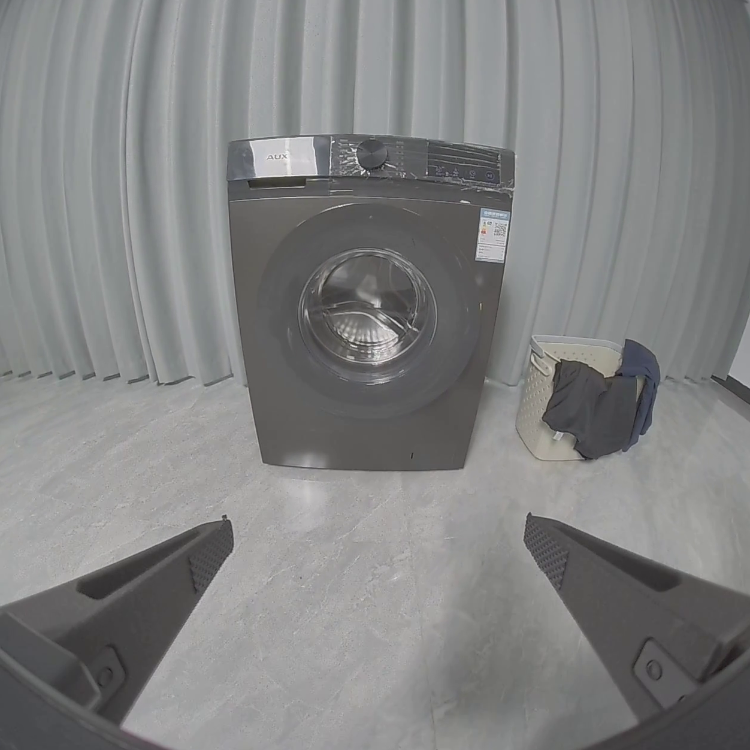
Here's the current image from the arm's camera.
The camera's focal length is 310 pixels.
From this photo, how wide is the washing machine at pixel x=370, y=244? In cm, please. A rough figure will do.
59 cm
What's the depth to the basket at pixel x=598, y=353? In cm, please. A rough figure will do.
100 cm
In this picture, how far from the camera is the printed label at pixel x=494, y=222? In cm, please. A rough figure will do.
59 cm
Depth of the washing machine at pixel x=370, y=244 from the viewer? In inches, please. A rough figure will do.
23 in
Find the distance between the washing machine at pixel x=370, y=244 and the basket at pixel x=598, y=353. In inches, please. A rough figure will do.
37 in
